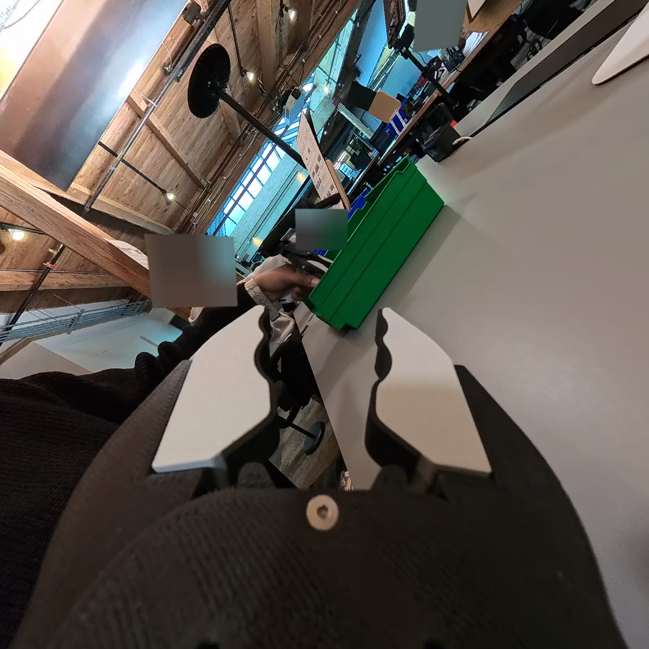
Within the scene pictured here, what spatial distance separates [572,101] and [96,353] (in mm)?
5095

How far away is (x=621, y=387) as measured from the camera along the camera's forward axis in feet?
0.41

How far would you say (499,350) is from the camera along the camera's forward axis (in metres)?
0.20

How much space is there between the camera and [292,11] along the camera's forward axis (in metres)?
4.70

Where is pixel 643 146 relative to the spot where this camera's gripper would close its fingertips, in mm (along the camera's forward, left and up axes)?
(49, -228, 120)

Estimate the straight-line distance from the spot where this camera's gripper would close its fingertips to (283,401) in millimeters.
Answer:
1120

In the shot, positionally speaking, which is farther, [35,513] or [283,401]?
[283,401]

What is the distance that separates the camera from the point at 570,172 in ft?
0.80

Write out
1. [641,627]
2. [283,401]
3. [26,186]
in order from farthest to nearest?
[26,186] → [283,401] → [641,627]

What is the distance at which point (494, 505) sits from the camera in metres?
0.06

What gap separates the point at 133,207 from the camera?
176.56 inches

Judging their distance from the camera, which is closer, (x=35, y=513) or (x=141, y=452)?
(x=141, y=452)

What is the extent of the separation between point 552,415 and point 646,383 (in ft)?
0.13

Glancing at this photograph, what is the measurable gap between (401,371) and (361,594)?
5.8cm

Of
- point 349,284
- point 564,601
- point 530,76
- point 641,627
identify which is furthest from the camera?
point 530,76

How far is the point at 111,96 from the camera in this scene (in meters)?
1.89

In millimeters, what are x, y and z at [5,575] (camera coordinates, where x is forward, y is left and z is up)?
(183, 214, -169)

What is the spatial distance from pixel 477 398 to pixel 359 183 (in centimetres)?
477.3

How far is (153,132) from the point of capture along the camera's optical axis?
381.6 cm

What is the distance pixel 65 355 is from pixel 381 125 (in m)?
5.92

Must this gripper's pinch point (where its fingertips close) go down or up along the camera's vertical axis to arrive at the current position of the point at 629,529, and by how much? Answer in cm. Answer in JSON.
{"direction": "down", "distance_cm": 8.2}

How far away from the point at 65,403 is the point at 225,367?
1.401ft

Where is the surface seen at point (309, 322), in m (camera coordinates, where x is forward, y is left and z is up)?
(0.887, 0.049, 0.005)

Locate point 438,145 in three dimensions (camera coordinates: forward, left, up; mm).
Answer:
(625, -262, 411)

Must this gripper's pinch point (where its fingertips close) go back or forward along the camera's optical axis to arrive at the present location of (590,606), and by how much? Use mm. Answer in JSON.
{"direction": "back", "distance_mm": 102}

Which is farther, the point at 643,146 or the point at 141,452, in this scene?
the point at 643,146

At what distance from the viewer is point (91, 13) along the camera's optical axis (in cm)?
178.3
